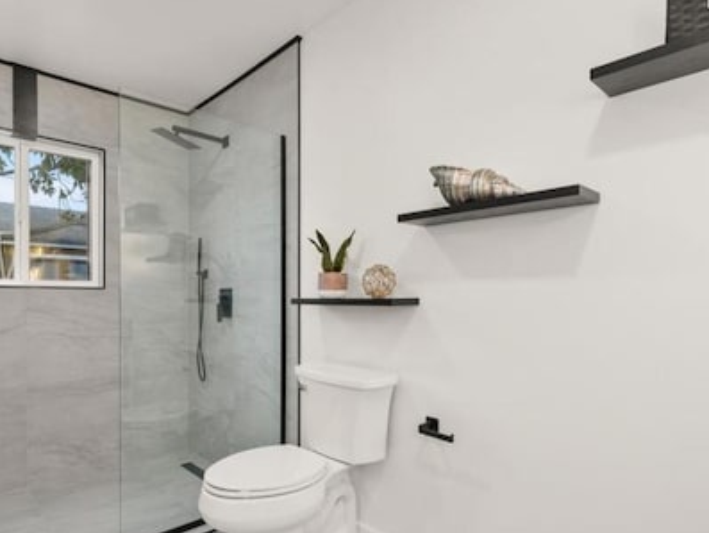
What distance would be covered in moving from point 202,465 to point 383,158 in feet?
5.74

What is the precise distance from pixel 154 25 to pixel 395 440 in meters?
2.24

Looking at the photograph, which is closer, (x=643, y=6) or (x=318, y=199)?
(x=643, y=6)

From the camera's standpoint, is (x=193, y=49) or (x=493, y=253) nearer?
(x=493, y=253)

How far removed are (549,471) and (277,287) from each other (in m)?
1.46

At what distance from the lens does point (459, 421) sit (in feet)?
5.69

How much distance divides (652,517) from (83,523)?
237 cm

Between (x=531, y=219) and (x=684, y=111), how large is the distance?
0.44m

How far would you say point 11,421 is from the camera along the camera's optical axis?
2354 millimetres

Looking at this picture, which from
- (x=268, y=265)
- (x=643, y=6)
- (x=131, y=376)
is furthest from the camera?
(x=268, y=265)

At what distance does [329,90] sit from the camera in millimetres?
2314

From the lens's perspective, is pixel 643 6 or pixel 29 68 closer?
pixel 643 6

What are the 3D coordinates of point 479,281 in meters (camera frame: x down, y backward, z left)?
(0.06, -1.73, -0.42)

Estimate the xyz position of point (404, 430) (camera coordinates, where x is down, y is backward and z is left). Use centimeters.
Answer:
(66, -190, -19)

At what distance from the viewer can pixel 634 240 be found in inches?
56.7

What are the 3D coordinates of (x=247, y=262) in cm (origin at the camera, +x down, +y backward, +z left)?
(-2, -244, 57)

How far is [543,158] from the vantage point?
163cm

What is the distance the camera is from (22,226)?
255 cm

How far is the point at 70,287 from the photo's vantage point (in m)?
2.66

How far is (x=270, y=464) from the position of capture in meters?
1.71

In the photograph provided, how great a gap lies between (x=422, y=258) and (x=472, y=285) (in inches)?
9.2

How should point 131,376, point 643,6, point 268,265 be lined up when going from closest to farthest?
point 643,6 → point 131,376 → point 268,265

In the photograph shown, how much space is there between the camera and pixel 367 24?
217 centimetres
